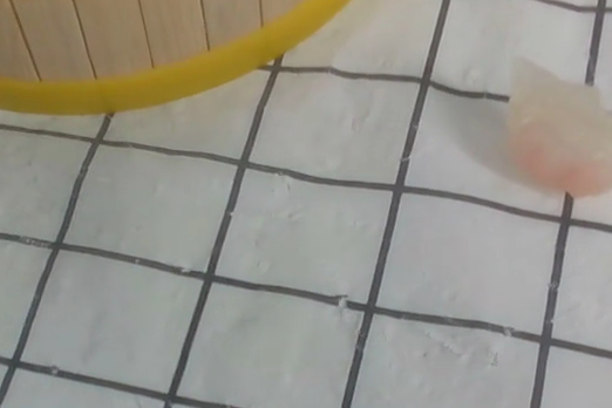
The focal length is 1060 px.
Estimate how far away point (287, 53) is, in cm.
35.1
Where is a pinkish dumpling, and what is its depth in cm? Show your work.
Pixel: (578, 150)
Endpoints: (553, 189), (594, 90)
Size in pixels = √((594 − 553)² + (189 − 90)²) = 107 px
Physical size ≈ 2.9 cm
Depth = focal length × physical size / size in pixels = 1060 × 2.9 / 107 = 28.7 cm
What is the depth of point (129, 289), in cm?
31.9
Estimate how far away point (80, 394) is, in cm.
30.7
